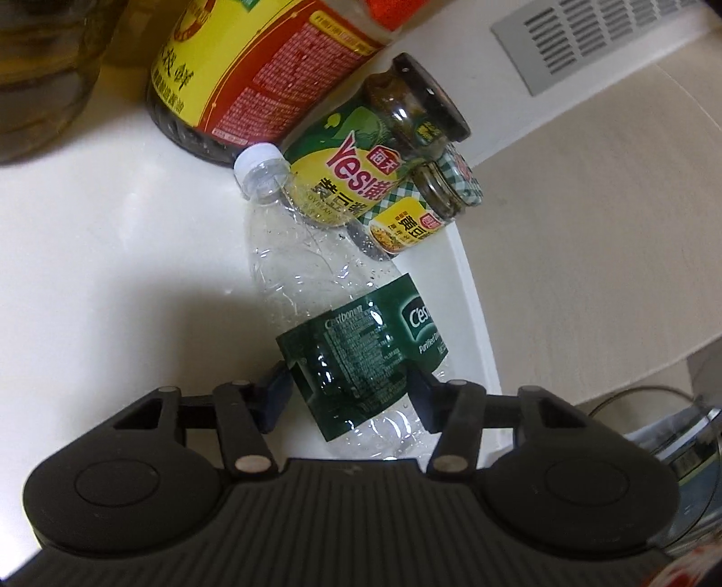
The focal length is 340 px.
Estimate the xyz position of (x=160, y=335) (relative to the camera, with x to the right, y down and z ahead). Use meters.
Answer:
(-0.082, 0.020, 0.127)

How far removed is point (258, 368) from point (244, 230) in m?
0.076

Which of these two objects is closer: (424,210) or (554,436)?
(554,436)

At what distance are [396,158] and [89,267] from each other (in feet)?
0.554

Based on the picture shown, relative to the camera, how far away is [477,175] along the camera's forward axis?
32.7 centimetres

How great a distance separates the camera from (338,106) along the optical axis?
186 mm

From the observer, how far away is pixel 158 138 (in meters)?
0.155

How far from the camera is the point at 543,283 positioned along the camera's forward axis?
0.253 metres

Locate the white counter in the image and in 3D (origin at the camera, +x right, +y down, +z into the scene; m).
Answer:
(113,271), at (-0.104, -0.007, 0.119)

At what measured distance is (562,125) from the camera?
263 mm

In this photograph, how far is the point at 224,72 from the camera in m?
0.130

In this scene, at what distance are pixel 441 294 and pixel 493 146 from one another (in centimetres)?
16.7

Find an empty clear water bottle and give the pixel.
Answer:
(316, 280)

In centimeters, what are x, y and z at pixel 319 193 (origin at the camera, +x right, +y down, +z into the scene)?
(-2.0, -5.8, 19.9)

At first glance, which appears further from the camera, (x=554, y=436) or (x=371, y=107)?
(x=371, y=107)

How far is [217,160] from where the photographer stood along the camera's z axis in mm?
181

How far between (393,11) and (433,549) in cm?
19.0

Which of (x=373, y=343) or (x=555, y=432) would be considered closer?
(x=555, y=432)

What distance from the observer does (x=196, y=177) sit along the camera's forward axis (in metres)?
0.168
